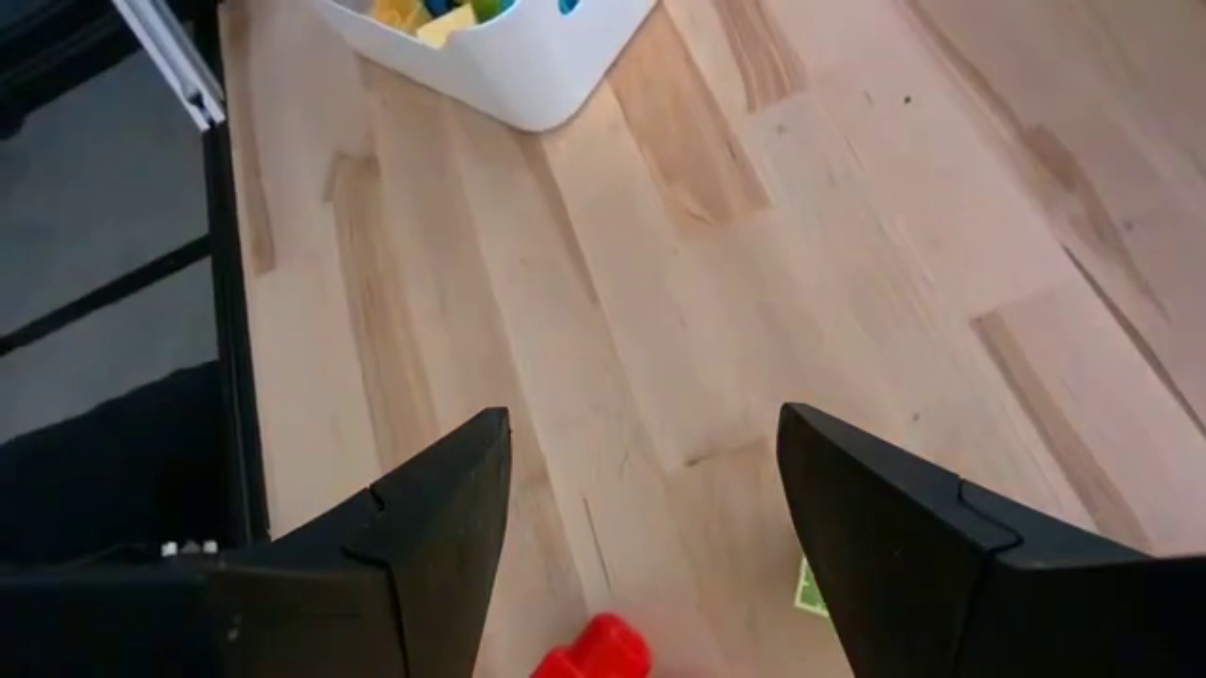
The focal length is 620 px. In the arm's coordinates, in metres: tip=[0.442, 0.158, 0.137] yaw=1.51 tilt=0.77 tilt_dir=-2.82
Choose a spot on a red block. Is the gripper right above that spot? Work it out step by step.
Red block: pixel (594, 648)
Going straight down, the gripper lands at: (754, 501)
Gap right in the image ≈ -0.055 m
Gap up in the image ≈ -0.050 m
Image right, in the arm's axes = (cos(yaw), sin(yaw)) = (cos(1.51), sin(1.51)) = (0.061, 0.998)
Image up, in the arm's axes = (-sin(yaw), cos(yaw)) = (-0.998, 0.061)
Move = gap right * image right + gap up * image up = -0.055 * (0.061, 0.998) + (-0.050) * (-0.998, 0.061) = (0.047, -0.058) m
New position = tip + move = (0.442, 0.158) + (0.047, -0.058) = (0.489, 0.100) m
Length of the move = sqrt(0.047^2 + (-0.058)^2) = 0.075 m
Lined up (within 0.02 m)? 0.075 >= 0.02, so no
